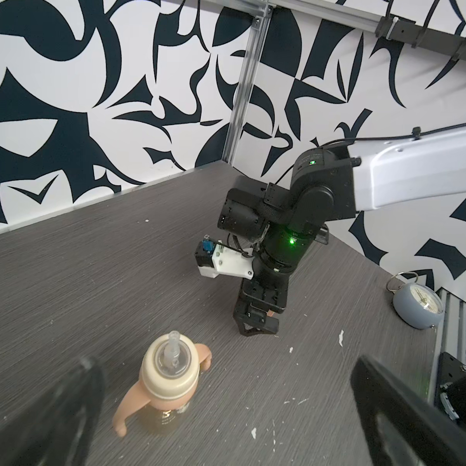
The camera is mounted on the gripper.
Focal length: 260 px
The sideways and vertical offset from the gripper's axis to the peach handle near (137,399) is 0.087 meters left and 0.177 meters down.
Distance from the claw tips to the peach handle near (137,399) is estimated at 0.219 meters.
